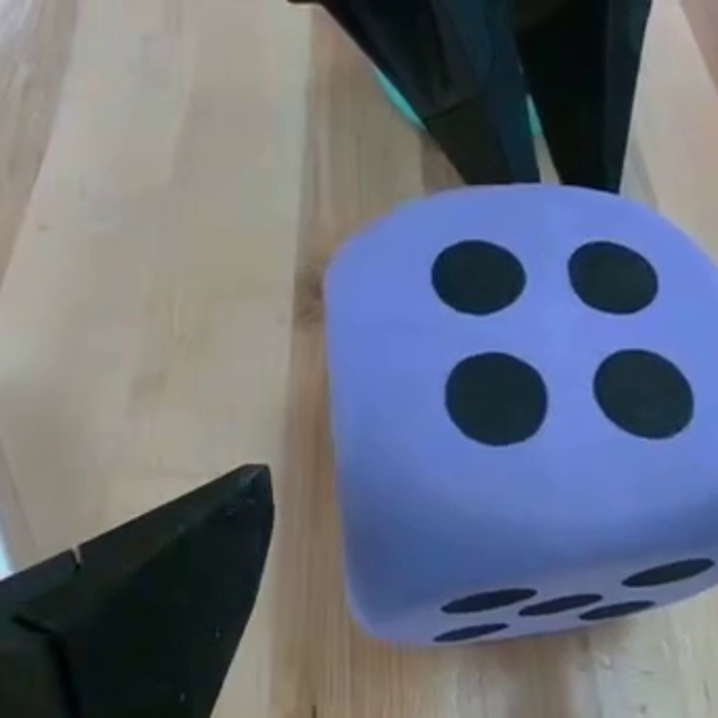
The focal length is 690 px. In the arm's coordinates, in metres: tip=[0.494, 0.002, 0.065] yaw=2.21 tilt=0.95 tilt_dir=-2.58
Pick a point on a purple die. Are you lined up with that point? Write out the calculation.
Purple die: pixel (553, 399)
Spot straight below the gripper: (525, 496)
Offset right in the image ≈ 0.004 m
Offset up in the image ≈ 0.014 m
Image right, in the arm's axes = (cos(yaw), sin(yaw)) = (cos(2.21), sin(2.21)) = (-0.597, 0.803)
Image up, in the arm's axes = (-sin(yaw), cos(yaw)) = (-0.803, -0.597)
Move = offset right × image right + offset up × image up = 0.004 × (-0.597, 0.803) + 0.014 × (-0.803, -0.597) = (-0.014, -0.005) m
Goal = tip + move = (0.494, 0.002) + (-0.014, -0.005) = (0.480, -0.003) m
Length of the move = √((-0.014)² + (-0.005)²) = 0.015 m
Lined up (within 0.02 m)? 0.015 < 0.02, so yes
